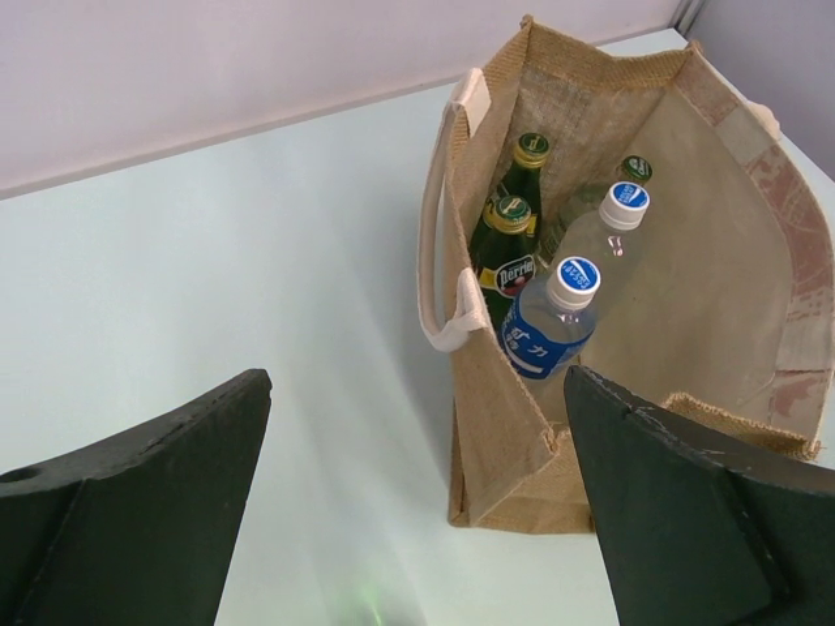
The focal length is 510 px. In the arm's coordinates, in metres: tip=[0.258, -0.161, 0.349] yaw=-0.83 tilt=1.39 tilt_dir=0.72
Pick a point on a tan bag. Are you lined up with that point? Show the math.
Tan bag: at (723, 322)
Spot straight below the gripper: (395, 527)
Error right in the image ≈ 0.239 m
Error up in the image ≈ 0.120 m
Image right, in the arm's axes = (cos(yaw), sin(yaw)) = (cos(-0.83), sin(-0.83)) = (0.675, -0.738)
Image up, in the arm's axes = (-sin(yaw), cos(yaw)) = (0.738, 0.675)
Move = error right * image right + error up * image up = 0.239 * (0.675, -0.738) + 0.120 * (0.738, 0.675) = (0.250, -0.095) m
Target = tip + move = (0.258, -0.161) + (0.250, -0.095) = (0.508, -0.256) m
Distance to move = sqrt(0.250^2 + (-0.095)^2) = 0.267 m
Lined up (within 0.02 m)? 0.267 >= 0.02, so no
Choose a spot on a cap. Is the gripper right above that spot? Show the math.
Cap: at (624, 205)
Spot straight below the gripper: (395, 527)
Error right in the image ≈ 0.157 m
Error up in the image ≈ 0.190 m
Image right, in the arm's axes = (cos(yaw), sin(yaw)) = (cos(-0.83), sin(-0.83)) = (0.675, -0.738)
Image up, in the arm's axes = (-sin(yaw), cos(yaw)) = (0.738, 0.675)
Move = error right * image right + error up * image up = 0.157 * (0.675, -0.738) + 0.190 * (0.738, 0.675) = (0.246, 0.012) m
Target = tip + move = (0.258, -0.161) + (0.246, 0.012) = (0.504, -0.149) m
Distance to move = sqrt(0.246^2 + 0.012^2) = 0.246 m
Lined up (within 0.02 m)? 0.246 >= 0.02, so no
